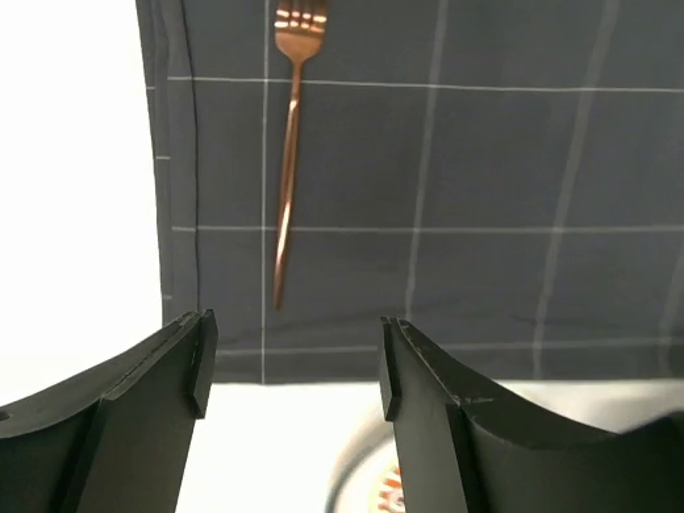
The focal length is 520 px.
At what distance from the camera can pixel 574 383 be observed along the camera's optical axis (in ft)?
1.310

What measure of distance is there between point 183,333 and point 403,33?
0.771 feet

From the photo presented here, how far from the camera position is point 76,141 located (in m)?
0.295

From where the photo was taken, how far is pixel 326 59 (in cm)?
29.6

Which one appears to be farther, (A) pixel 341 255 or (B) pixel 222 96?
(A) pixel 341 255

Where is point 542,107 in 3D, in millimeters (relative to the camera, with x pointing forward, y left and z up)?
(321, -121, 90)

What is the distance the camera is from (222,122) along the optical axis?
11.80 inches

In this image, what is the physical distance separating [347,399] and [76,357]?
19.3 cm

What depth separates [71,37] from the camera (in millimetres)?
277

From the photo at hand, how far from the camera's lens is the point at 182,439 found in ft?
0.405

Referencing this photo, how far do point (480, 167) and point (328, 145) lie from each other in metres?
0.097

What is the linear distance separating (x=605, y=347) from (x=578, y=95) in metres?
0.183

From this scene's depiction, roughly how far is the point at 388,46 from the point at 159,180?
0.155m

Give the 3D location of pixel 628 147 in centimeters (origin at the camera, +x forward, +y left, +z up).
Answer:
(33.7, -18.1, 6.9)

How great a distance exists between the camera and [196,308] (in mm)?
332

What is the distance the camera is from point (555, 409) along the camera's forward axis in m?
0.406

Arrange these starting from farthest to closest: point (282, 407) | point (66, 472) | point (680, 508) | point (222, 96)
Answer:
point (282, 407)
point (222, 96)
point (66, 472)
point (680, 508)

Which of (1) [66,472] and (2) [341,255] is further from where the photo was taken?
(2) [341,255]

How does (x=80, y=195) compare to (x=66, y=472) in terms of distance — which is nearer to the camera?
(x=66, y=472)

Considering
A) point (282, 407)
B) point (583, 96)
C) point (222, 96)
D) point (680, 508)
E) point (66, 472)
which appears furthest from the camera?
point (282, 407)

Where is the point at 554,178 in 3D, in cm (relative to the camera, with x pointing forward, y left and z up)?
(33.8, -13.5, 5.0)

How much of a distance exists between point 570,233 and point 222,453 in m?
0.294

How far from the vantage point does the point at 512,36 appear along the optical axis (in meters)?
0.303
